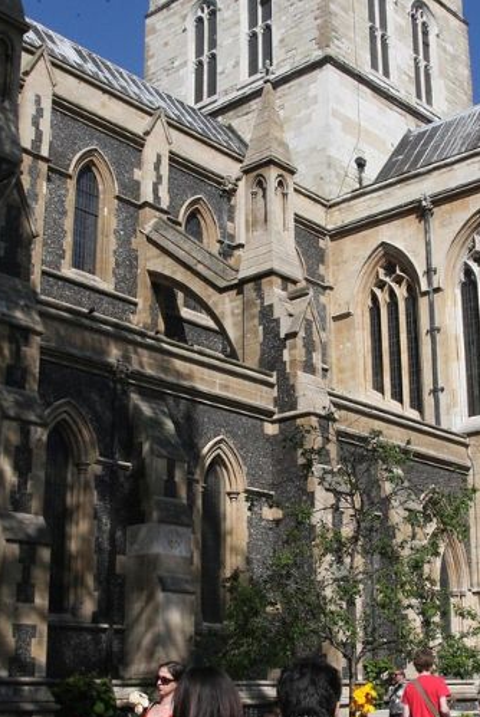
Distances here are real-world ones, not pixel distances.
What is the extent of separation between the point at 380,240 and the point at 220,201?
15.1 feet

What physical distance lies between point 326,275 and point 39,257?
1069cm

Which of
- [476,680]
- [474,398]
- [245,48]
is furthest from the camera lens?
[245,48]

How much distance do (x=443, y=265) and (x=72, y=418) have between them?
44.8 ft

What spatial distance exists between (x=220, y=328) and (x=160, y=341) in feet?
12.0

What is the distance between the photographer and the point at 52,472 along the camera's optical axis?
1564 centimetres

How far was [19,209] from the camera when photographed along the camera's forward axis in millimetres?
15086

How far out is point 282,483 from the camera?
1884cm

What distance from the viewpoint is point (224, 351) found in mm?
24014

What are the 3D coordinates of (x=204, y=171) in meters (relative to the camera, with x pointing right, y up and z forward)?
(-0.82, 4.37, 25.87)

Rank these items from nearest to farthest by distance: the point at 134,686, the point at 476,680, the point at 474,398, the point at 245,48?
1. the point at 134,686
2. the point at 476,680
3. the point at 474,398
4. the point at 245,48

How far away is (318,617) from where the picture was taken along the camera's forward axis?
15.8m

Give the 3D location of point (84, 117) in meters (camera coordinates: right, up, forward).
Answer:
(-3.20, 4.96, 22.77)

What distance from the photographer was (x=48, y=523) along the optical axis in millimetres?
15343

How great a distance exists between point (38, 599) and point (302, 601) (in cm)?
431

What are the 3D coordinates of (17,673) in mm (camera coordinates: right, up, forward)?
(-2595, -3681, 12854)

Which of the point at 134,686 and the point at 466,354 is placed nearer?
the point at 134,686

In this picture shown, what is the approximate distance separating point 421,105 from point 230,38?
264 inches

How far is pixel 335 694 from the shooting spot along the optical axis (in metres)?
4.46

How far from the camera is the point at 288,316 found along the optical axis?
2004 cm

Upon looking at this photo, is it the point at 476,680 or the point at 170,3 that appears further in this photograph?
the point at 170,3

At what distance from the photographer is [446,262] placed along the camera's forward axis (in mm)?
26870

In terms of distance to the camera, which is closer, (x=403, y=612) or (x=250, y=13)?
(x=403, y=612)
